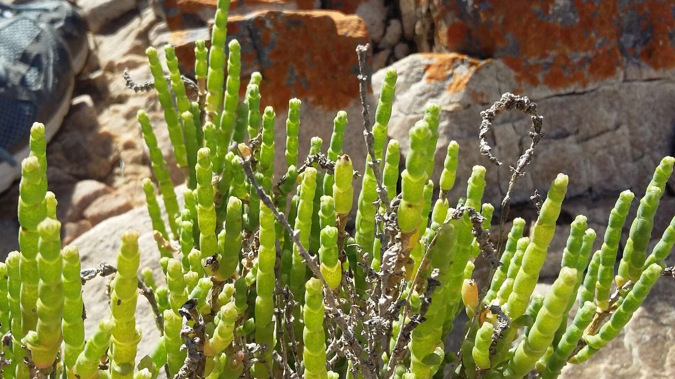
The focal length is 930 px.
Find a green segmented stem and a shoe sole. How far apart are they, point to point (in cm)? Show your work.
Green segmented stem: pixel (369, 175), depth ≈ 35.1 cm
Shoe sole: pixel (1, 171), depth ≈ 65.5 cm
Gap across the image ≈ 23.1 cm
Depth gap = 65.5 − 35.1 = 30.4 cm
Distance = √(gap across the image² + depth gap²) = √(23.1² + 30.4²) = 38.2 cm
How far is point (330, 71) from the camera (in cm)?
53.9
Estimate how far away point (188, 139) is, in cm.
43.1
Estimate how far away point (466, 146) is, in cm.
51.6
